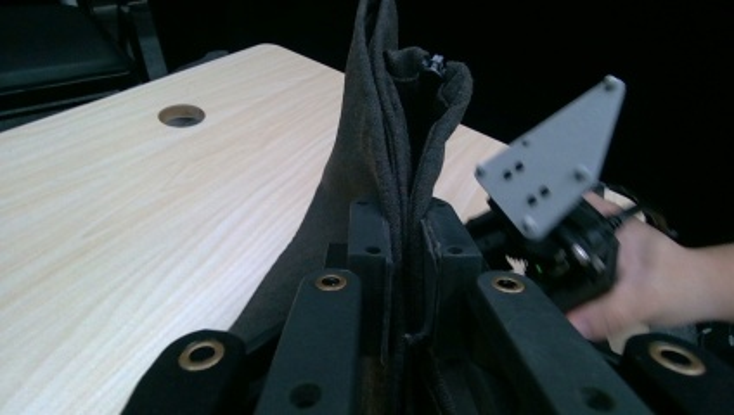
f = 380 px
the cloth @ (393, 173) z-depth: 0.103m.
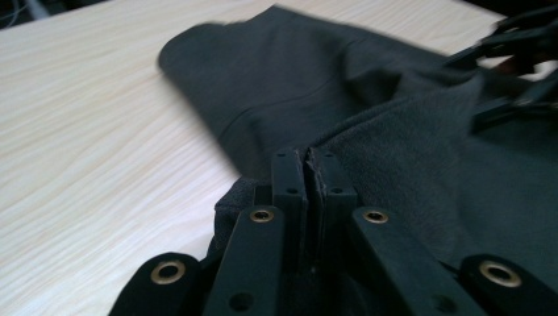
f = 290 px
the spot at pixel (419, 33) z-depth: 0.367m.
